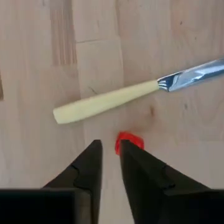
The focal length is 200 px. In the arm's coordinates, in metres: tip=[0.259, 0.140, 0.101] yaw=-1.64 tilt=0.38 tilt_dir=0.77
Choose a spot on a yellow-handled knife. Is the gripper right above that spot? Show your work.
Yellow-handled knife: pixel (140, 92)
Where the gripper would land: (129, 121)
Offset right in the picture ≈ 0.010 m
Offset up in the picture ≈ 0.030 m
Picture right, in the arm's axes = (cos(yaw), sin(yaw)) = (cos(-1.64), sin(-1.64)) = (-0.069, -0.998)
Picture up, in the arm's axes = (-sin(yaw), cos(yaw)) = (0.998, -0.069)
Move = offset right * picture right + offset up * picture up = 0.010 * (-0.069, -0.998) + 0.030 * (0.998, -0.069) = (0.029, -0.012) m
Target = tip + move = (0.259, 0.140) + (0.029, -0.012) = (0.288, 0.128) m
Length of the move = sqrt(0.029^2 + (-0.012)^2) = 0.031 m
Lined up (within 0.02 m)? 0.031 >= 0.02, so no
